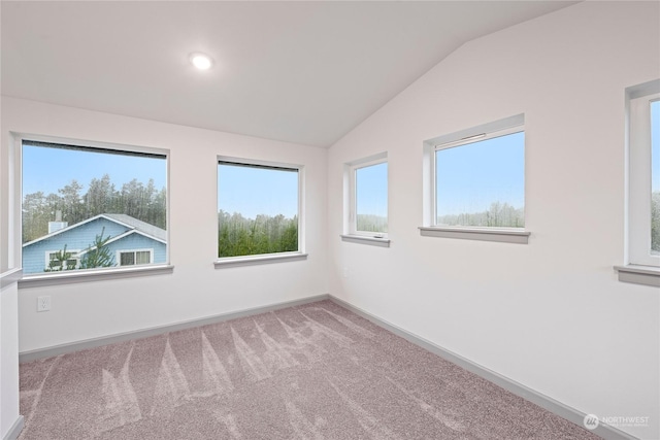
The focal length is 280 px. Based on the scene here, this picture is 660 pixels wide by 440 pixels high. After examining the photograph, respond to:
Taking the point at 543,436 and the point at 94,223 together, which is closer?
the point at 543,436

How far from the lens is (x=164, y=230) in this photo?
9.91 feet

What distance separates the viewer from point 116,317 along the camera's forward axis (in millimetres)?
2680

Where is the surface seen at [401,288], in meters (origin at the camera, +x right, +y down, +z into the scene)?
(0.73, 0.69, 2.83)

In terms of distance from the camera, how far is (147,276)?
9.32 feet

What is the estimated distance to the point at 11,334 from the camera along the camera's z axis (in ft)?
5.01

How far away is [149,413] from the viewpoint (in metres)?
1.73

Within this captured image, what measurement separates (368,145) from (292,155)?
1.06 metres

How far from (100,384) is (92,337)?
2.57ft

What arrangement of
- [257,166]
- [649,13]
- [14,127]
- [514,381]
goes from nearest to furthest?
[649,13]
[514,381]
[14,127]
[257,166]

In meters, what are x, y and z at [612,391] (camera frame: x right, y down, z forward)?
(1.55, 0.94, 1.53)

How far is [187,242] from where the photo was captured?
3.05 meters

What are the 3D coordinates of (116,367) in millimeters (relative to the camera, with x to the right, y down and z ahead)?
(-1723, 1187, 2244)

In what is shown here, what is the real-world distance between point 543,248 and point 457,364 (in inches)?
45.6

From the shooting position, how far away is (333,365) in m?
2.28

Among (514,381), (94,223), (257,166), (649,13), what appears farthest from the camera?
(257,166)

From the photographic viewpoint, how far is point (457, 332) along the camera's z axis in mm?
2307

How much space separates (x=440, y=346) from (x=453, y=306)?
0.40 meters

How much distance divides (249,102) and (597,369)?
10.7 feet

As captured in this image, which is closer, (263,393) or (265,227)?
(263,393)

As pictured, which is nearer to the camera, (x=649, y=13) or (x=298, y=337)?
(x=649, y=13)

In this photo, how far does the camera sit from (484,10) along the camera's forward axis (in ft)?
6.01

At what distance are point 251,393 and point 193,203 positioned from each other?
6.66 ft
